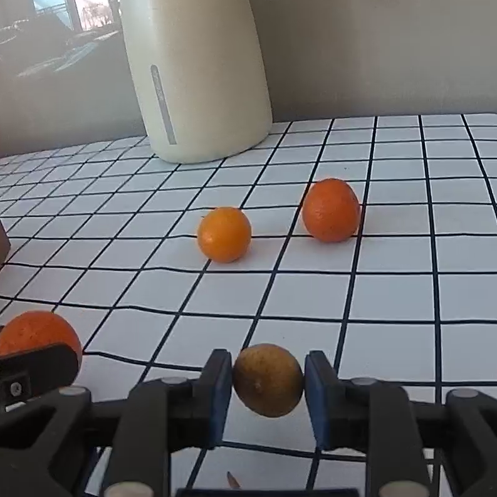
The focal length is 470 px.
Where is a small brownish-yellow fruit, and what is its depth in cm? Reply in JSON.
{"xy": [267, 380], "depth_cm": 12.6}
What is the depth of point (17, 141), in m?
0.66
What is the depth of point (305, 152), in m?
0.42
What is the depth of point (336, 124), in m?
0.47
